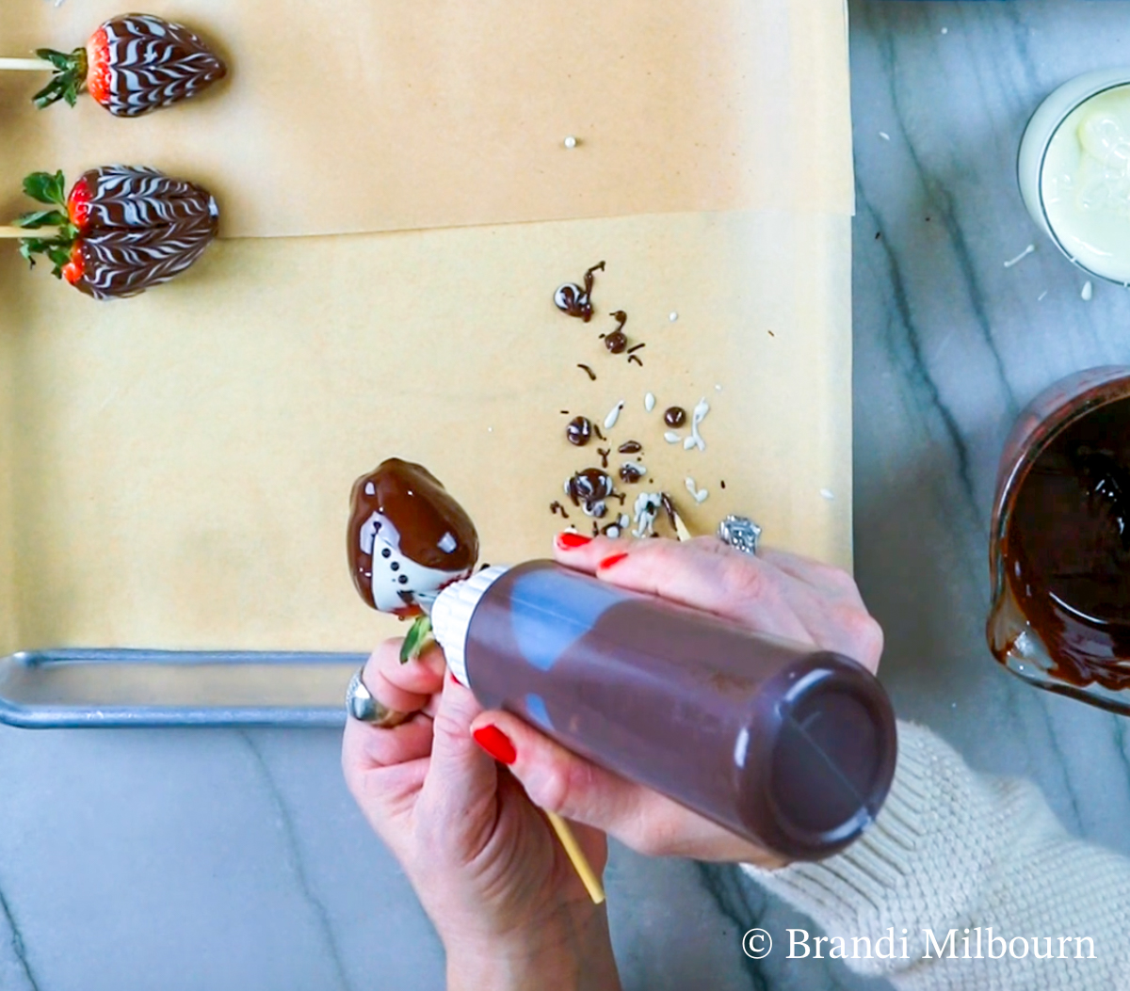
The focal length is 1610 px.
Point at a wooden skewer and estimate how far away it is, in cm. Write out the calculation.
Pixel: (577, 858)
Edges: (552, 811), (601, 901)
Span in the image = √((601 - 552)² + (901 - 811)²) = 102 px
Real span ≈ 2.9 cm
Distance = focal length · real span / span in the image = 1610 · 2.9 / 102 = 45.8 cm
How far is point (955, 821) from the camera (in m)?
0.520
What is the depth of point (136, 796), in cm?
65.1
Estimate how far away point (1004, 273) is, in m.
0.605
